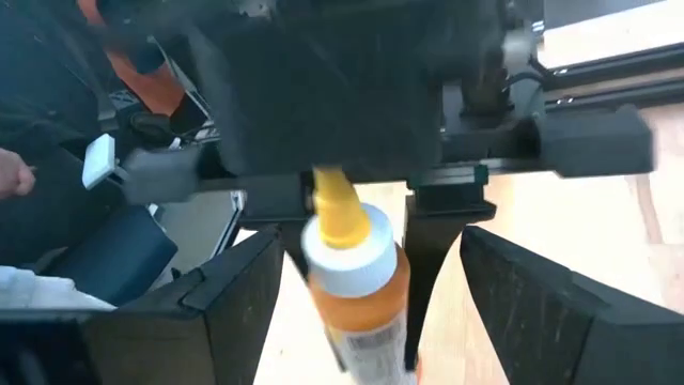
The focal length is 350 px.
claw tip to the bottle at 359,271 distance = 15 mm.
